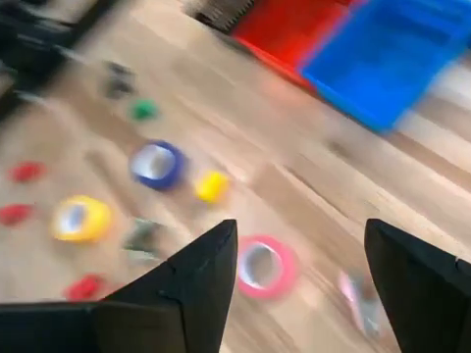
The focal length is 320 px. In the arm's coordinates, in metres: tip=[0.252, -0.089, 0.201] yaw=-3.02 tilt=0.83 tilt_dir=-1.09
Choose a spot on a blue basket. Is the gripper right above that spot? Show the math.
Blue basket: pixel (371, 72)
Going straight down, the gripper lands at: (370, 283)
Error right in the image ≈ 0.028 m
Error up in the image ≈ 0.235 m
Image right, in the arm's axes = (cos(yaw), sin(yaw)) = (cos(-3.02), sin(-3.02)) = (-0.993, -0.121)
Image up, in the arm's axes = (-sin(yaw), cos(yaw)) = (0.121, -0.993)
Move = error right * image right + error up * image up = 0.028 * (-0.993, -0.121) + 0.235 * (0.121, -0.993) = (0.001, -0.237) m
Goal = tip + move = (0.252, -0.089) + (0.001, -0.237) = (0.253, -0.326) m
Length of the move = sqrt(0.001^2 + (-0.237)^2) = 0.237 m
Lined up (within 0.02 m)? 0.237 >= 0.02, so no
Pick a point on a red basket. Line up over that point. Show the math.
Red basket: pixel (282, 29)
Going straight down, the gripper lands at: (370, 283)
Error right in the image ≈ -0.079 m
Error up in the image ≈ 0.329 m
Image right, in the arm's axes = (cos(yaw), sin(yaw)) = (cos(-3.02), sin(-3.02)) = (-0.993, -0.121)
Image up, in the arm's axes = (-sin(yaw), cos(yaw)) = (0.121, -0.993)
Move = error right * image right + error up * image up = -0.079 * (-0.993, -0.121) + 0.329 * (0.121, -0.993) = (0.118, -0.317) m
Goal = tip + move = (0.252, -0.089) + (0.118, -0.317) = (0.370, -0.406) m
Length of the move = sqrt(0.118^2 + (-0.317)^2) = 0.338 m
Lined up already (within 0.02 m)? 0.338 >= 0.02, so no
